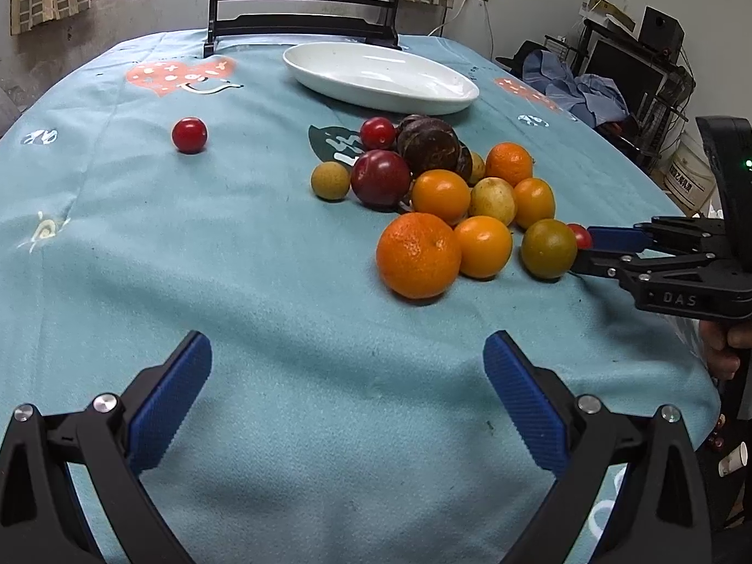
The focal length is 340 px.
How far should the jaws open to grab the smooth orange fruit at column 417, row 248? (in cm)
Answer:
4.3
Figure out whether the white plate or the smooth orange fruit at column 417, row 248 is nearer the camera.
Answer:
smooth orange fruit
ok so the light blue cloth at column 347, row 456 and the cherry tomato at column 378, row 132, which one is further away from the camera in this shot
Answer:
cherry tomato
